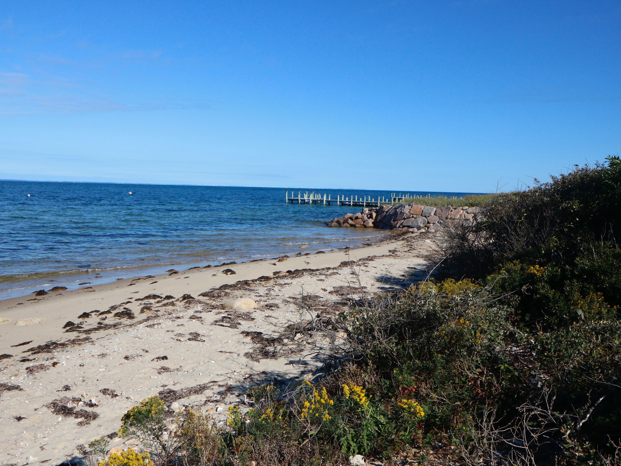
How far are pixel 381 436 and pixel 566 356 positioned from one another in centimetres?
189

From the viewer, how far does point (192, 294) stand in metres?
10.3

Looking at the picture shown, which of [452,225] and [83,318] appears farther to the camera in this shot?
[452,225]

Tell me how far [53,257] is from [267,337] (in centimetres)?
1265

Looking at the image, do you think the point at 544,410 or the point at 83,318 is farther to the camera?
the point at 83,318

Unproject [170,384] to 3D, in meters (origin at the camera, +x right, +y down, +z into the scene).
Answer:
(-1.90, 2.06, 5.36)

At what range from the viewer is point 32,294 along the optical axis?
10.7 m

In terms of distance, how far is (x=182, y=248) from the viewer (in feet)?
62.3

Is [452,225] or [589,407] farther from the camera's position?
[452,225]

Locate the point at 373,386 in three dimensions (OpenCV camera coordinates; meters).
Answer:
(0.63, 1.55, 4.03)

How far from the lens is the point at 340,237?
84.6 ft

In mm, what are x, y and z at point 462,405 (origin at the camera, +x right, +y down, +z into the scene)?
(1440, 1639, 3807)

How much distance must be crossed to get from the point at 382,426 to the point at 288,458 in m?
0.88

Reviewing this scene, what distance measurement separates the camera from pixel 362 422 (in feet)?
11.0

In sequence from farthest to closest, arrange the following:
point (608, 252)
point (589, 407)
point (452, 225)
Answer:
point (452, 225)
point (608, 252)
point (589, 407)

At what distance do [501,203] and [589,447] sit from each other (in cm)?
686

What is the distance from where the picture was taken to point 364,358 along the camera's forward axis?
14.6 ft

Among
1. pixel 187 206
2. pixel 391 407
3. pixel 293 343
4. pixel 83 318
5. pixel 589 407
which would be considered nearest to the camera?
pixel 589 407

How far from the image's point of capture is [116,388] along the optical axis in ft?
17.3

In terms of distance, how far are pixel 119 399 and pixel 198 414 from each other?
160 centimetres

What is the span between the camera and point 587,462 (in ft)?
9.24

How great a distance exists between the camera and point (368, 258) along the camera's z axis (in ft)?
50.3

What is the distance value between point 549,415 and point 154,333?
249 inches
